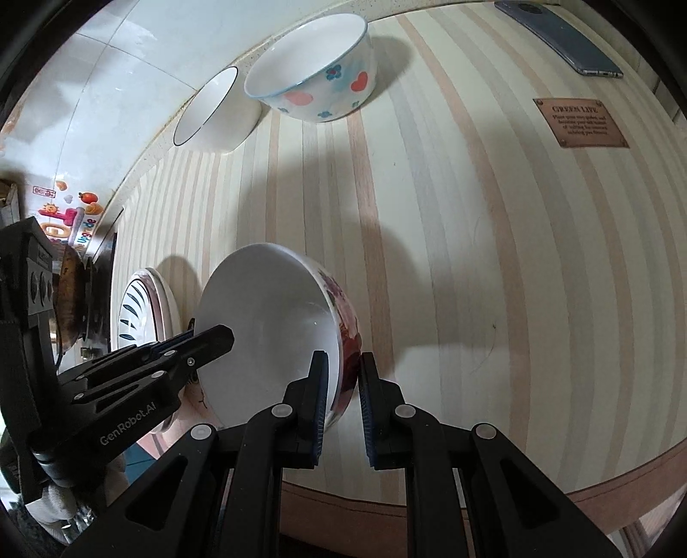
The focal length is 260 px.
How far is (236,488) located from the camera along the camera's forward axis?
0.04 metres

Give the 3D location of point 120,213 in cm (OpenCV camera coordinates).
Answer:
(-58.0, -20.4, 49.1)

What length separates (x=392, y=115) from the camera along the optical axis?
0.557 ft

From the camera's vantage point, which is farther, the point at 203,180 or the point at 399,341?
the point at 203,180

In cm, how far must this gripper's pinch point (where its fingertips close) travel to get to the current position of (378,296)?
5.2

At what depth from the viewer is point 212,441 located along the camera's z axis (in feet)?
0.20

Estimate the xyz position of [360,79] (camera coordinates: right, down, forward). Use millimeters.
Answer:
(13, -157, 150)

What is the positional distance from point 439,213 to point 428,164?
37 millimetres

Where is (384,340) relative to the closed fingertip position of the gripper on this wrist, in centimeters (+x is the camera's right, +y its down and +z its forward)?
(2.4, -0.7, 2.8)

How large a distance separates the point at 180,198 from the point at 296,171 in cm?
21.2

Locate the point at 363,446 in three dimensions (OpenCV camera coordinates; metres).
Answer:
(0.014, 0.103, 0.155)

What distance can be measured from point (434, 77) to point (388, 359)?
22.3 centimetres

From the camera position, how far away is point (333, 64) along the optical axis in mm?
124

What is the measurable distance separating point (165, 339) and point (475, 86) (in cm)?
34.4

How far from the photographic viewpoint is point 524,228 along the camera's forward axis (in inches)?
4.88

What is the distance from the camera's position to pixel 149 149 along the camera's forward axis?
343mm

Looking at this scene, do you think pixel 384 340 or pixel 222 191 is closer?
pixel 384 340

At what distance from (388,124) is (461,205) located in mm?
88

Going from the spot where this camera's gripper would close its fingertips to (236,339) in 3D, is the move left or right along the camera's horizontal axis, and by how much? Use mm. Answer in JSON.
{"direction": "left", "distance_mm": 70}

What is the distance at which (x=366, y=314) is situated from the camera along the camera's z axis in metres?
0.16

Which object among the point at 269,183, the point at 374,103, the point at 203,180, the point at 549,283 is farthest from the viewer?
the point at 203,180

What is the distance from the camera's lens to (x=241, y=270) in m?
0.14

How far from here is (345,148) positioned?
18.6cm

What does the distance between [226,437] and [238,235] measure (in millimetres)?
200

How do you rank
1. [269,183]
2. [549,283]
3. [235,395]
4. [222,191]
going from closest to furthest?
1. [549,283]
2. [235,395]
3. [269,183]
4. [222,191]

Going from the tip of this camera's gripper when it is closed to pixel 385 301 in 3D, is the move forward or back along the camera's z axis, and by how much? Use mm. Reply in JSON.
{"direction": "forward", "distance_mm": 31}

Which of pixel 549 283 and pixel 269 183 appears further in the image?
pixel 269 183
